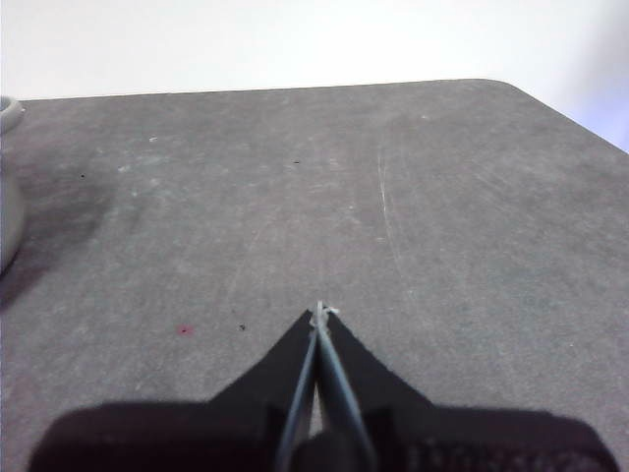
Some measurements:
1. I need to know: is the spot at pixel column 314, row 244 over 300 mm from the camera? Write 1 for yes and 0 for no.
1
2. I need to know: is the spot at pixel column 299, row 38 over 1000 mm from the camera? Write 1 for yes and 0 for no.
0
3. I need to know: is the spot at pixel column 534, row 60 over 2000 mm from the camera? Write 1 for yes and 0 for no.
0
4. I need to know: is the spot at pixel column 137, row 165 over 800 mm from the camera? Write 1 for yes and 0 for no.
0
